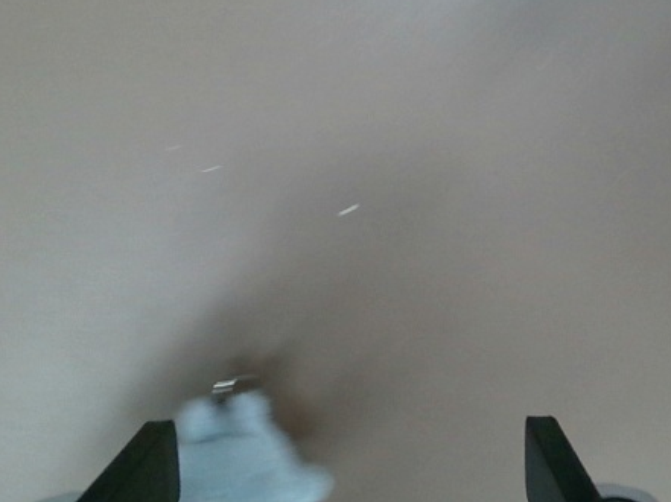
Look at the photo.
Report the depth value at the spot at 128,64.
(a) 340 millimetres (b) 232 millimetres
(a) 340 millimetres
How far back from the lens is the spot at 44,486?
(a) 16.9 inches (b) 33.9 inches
(a) 16.9 inches
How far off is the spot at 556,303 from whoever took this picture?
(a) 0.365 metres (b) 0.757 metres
(a) 0.365 metres
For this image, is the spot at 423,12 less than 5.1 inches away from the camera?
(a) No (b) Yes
(a) No
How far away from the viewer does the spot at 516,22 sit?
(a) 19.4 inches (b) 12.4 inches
(b) 12.4 inches
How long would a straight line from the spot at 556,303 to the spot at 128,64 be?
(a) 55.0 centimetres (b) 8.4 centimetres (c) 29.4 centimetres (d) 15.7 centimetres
(c) 29.4 centimetres
